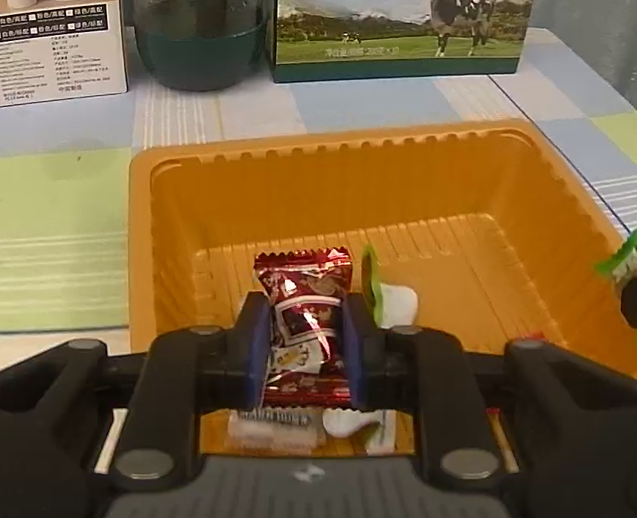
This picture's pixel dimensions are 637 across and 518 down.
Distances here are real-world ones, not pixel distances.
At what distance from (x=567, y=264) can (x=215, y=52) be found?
34.1 centimetres

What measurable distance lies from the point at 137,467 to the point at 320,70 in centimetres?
50.0

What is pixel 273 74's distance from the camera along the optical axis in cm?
51.4

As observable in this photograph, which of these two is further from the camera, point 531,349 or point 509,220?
point 509,220

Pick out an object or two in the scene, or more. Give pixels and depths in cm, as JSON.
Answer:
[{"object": "orange tray", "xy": [522, 208], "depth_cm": 36.8}, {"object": "white box", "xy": [56, 57], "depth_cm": 44.1}]

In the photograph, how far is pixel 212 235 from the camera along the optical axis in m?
0.352

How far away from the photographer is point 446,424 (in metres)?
0.075

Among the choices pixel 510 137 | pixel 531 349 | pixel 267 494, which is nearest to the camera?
pixel 267 494

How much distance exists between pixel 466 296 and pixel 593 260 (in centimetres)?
8.5

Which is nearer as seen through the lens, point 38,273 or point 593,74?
point 38,273

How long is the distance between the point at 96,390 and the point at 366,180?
284mm

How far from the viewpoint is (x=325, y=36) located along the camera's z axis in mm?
492

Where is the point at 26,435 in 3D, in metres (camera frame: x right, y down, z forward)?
(-0.039, 0.025, 0.065)

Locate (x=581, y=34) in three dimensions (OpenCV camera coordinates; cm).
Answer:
(44.1, -35.6, 79.0)

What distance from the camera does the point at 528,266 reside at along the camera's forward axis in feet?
1.189

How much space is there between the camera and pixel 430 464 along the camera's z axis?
66 mm

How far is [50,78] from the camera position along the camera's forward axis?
453mm

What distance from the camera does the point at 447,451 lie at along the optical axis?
0.223 ft
